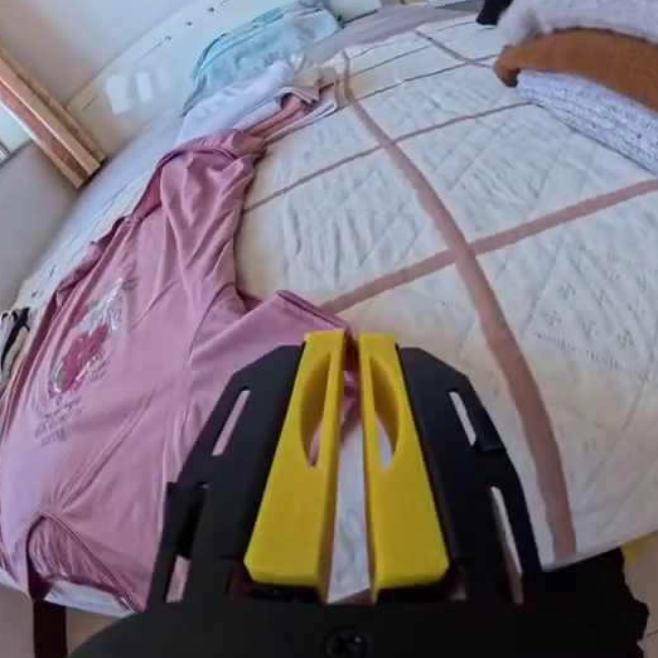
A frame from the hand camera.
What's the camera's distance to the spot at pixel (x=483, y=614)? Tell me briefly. That's 4.0 centimeters.
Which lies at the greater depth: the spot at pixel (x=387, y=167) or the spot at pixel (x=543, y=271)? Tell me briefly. The farther one is the spot at pixel (x=387, y=167).
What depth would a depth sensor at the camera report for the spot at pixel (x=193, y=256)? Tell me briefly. The camera is 45.5 centimeters from the spot at pixel (x=193, y=256).
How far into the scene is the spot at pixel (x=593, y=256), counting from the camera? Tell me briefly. Its depth is about 20.5 centimeters.
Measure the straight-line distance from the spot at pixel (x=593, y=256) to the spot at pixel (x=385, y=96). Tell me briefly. Best guess: 51.5 centimeters.
